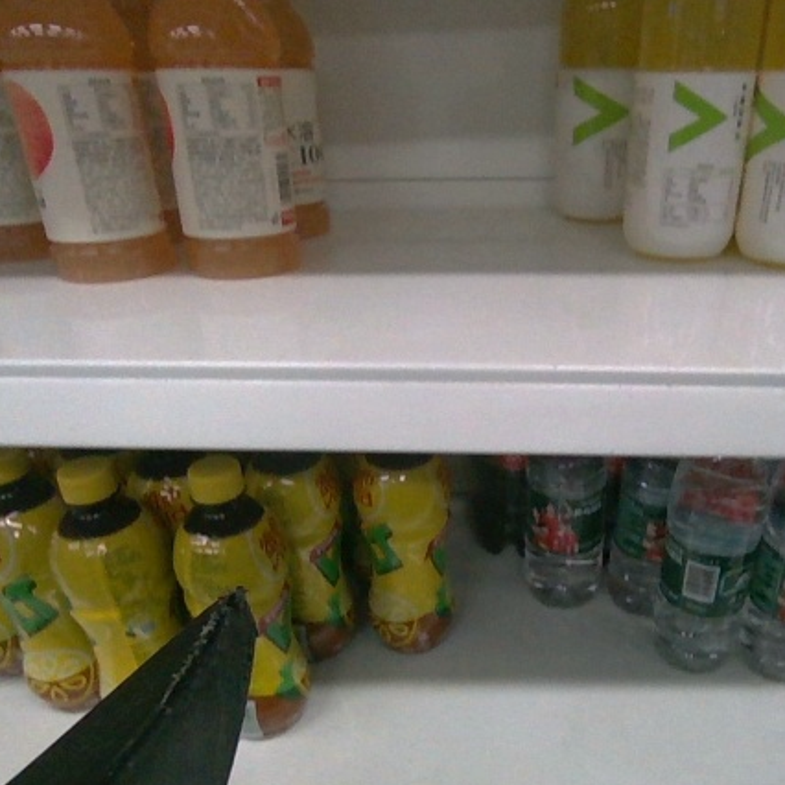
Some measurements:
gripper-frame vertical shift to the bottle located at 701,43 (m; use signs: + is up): +0.062
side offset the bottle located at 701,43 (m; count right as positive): +0.106
